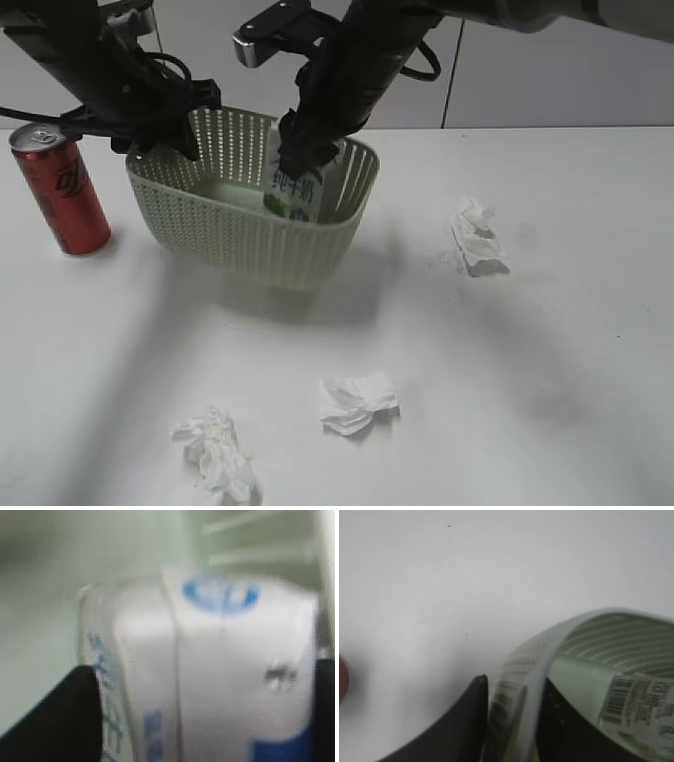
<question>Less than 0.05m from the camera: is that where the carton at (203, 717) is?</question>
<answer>no</answer>
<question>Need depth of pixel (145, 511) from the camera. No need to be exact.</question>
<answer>0.23m</answer>
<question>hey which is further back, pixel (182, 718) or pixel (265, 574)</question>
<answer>pixel (265, 574)</answer>
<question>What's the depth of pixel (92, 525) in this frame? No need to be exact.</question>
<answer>0.22m</answer>
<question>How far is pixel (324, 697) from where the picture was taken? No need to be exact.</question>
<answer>0.10m</answer>
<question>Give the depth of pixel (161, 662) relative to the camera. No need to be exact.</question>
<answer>0.10m</answer>
